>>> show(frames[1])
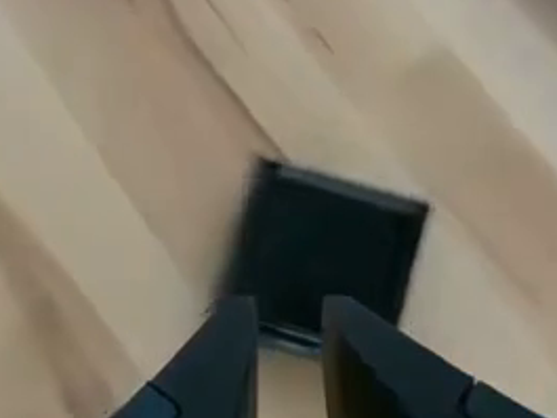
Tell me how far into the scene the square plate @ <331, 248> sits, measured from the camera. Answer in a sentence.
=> The depth at the square plate @ <331, 248> is 0.236m.
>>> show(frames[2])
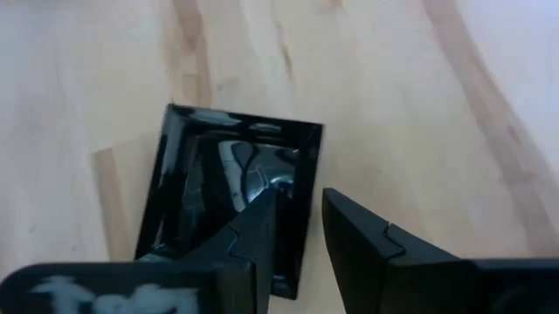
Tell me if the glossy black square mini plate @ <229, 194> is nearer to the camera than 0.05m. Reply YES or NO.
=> NO.
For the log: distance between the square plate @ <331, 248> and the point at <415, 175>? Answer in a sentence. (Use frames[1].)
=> A straight line from the square plate @ <331, 248> to the point at <415, 175> would be 0.044m long.
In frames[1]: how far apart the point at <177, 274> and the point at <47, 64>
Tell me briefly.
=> Straight-line distance, the point at <177, 274> to the point at <47, 64>: 0.099m.
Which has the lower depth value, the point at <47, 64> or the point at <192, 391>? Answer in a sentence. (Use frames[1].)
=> Of the point at <47, 64> and the point at <192, 391>, the lower depth value goes to the point at <192, 391>.
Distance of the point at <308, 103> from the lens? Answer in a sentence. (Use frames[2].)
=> The camera's distance to the point at <308, 103> comes out to 0.122m.
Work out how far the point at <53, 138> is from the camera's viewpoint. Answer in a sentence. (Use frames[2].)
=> Judging by eye, the point at <53, 138> is 0.136m from the camera.
